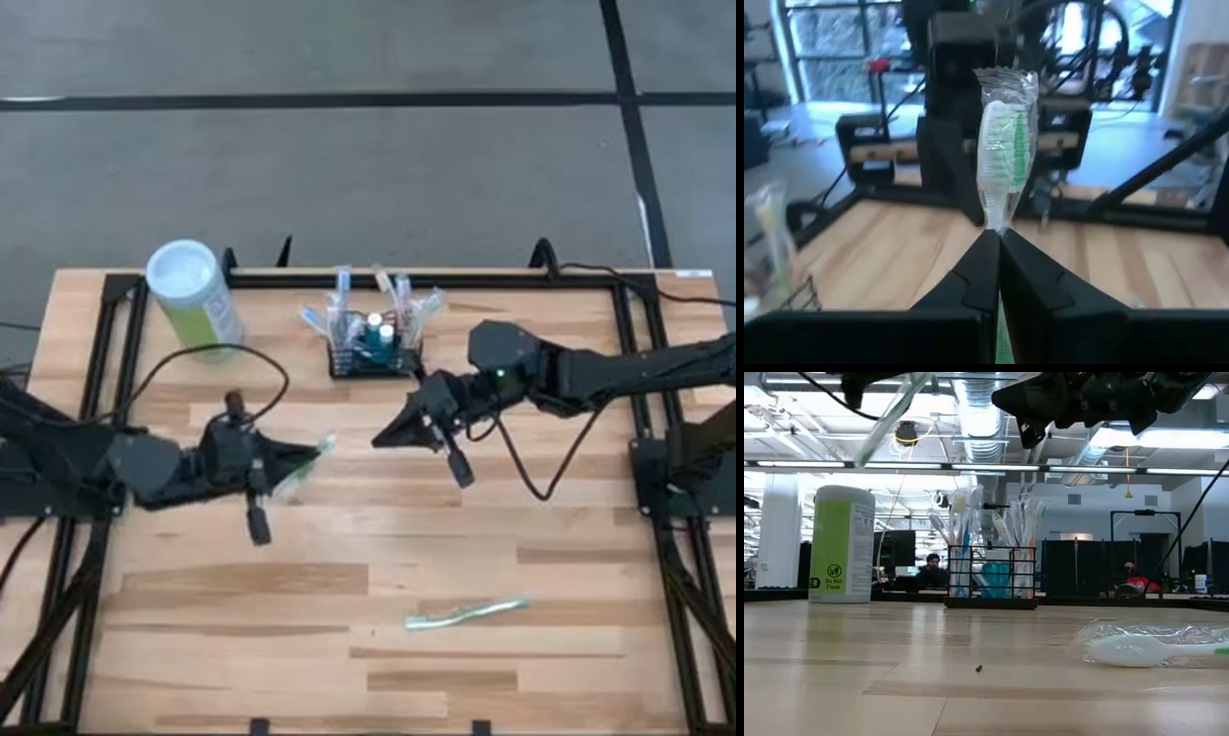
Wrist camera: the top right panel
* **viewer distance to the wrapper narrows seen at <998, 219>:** 0.11 meters
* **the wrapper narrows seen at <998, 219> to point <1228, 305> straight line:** 0.49 meters
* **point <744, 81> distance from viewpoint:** 3.40 meters
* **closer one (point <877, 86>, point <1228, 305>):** point <1228, 305>
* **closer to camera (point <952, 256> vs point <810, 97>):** point <952, 256>
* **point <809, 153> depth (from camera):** 3.53 meters
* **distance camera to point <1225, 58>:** 3.72 meters
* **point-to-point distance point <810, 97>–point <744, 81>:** 1.38 meters
